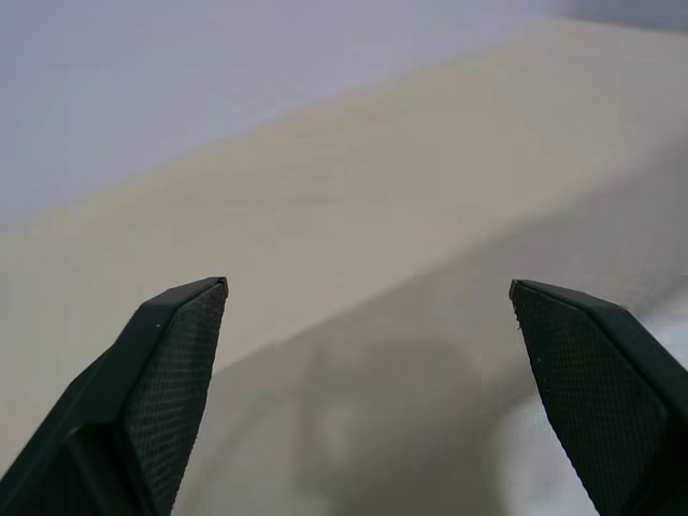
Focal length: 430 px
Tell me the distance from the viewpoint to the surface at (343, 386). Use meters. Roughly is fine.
0.24 meters

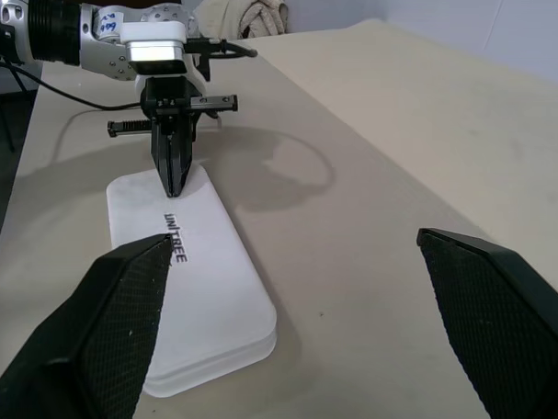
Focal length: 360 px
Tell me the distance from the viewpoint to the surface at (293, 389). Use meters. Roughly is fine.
0.20 meters

